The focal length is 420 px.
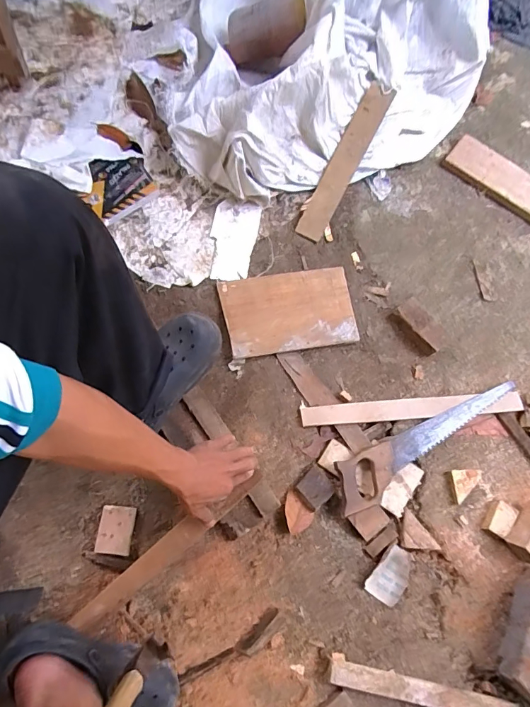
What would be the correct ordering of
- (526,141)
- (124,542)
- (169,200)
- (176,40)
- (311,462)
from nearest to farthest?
(124,542) → (311,462) → (169,200) → (176,40) → (526,141)

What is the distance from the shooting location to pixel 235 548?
721 mm

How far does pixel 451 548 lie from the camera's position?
78.1cm

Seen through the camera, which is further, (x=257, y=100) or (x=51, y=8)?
(x=51, y=8)

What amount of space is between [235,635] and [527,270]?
0.972 m

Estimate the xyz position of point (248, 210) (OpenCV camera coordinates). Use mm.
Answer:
(-46, -313, 984)

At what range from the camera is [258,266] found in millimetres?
932

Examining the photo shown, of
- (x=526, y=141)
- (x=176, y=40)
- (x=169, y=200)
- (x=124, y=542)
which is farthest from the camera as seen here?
(x=526, y=141)

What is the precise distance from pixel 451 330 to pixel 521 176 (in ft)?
1.460

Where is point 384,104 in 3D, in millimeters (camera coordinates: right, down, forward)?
(273, -584, 1100)

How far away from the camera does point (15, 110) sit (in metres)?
0.992

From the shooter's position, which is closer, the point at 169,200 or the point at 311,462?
the point at 311,462

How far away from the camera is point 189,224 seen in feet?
3.127

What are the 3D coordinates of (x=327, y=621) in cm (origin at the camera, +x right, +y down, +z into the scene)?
(10.2, 46.2, 70.5)

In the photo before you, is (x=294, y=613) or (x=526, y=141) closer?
(x=294, y=613)

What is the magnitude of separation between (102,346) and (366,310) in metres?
0.612

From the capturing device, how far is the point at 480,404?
871 mm

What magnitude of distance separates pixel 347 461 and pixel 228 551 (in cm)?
27.0

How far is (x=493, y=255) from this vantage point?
1.026m

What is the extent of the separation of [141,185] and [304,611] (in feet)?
3.049

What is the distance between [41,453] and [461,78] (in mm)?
1269

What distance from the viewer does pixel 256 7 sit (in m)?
1.044

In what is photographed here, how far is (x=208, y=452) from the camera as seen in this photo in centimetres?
58.7
